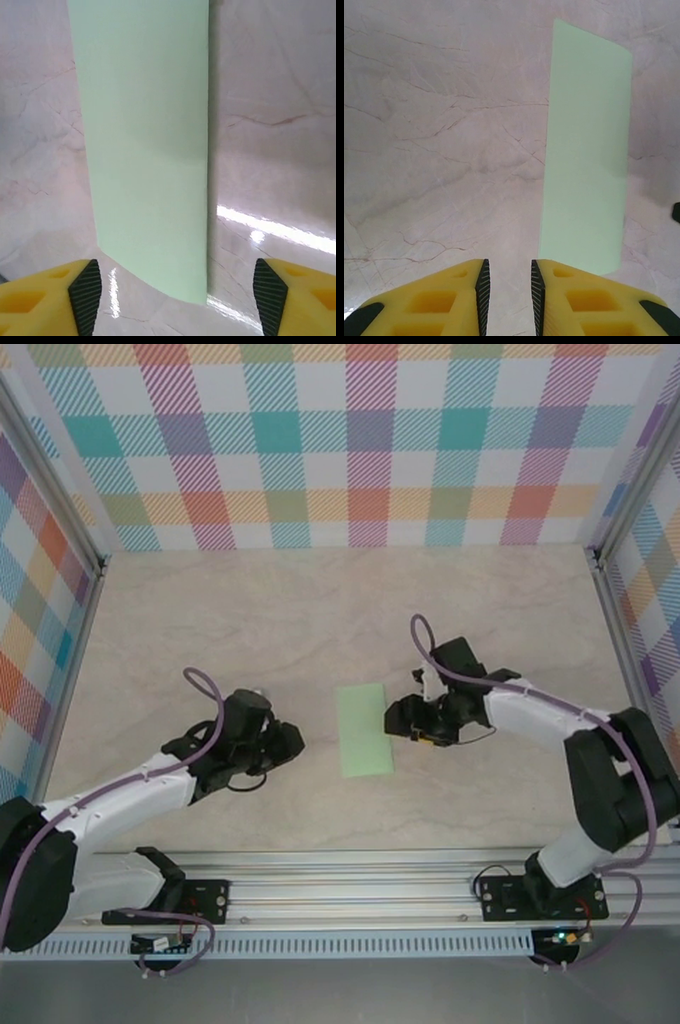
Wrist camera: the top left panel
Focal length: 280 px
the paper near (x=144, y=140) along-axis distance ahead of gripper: 0.075 metres
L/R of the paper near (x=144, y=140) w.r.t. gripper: left
